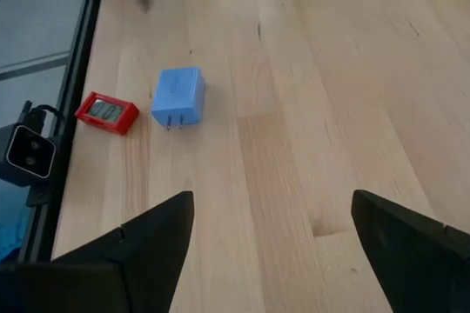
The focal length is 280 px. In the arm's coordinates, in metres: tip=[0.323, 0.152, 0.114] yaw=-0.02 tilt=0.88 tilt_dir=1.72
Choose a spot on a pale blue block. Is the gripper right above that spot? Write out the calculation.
Pale blue block: at (180, 86)
Spot straight below the gripper: (296, 257)
Offset right in the picture: about -0.104 m
Offset up in the picture: about 0.165 m
Picture right, in the arm's axes = (cos(yaw), sin(yaw)) = (cos(-0.02), sin(-0.02)) = (1.000, -0.020)
Picture up, in the arm's axes = (-sin(yaw), cos(yaw)) = (0.020, 1.000)
Move = offset right * picture right + offset up * picture up = -0.104 * (1.000, -0.020) + 0.165 * (0.020, 1.000) = (-0.101, 0.167) m
Target = tip + move = (0.323, 0.152) + (-0.101, 0.167) = (0.222, 0.319) m
Distance to move = sqrt((-0.101)^2 + 0.167^2) = 0.195 m
Lined up (within 0.02 m)? 0.195 >= 0.02, so no
